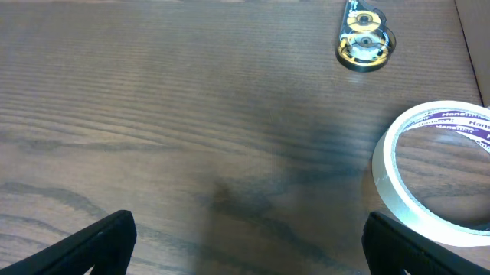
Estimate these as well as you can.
Q1. If the arm on the image's left takes whichever of the two is further left, which does it take, the white tape roll or the black-and-yellow correction tape dispenser?
A1. the black-and-yellow correction tape dispenser

Q2. To increase the gap between the black-and-yellow correction tape dispenser and the white tape roll by moving only the black-and-yellow correction tape dispenser, do I sweep it right or left in the image?
A2. left

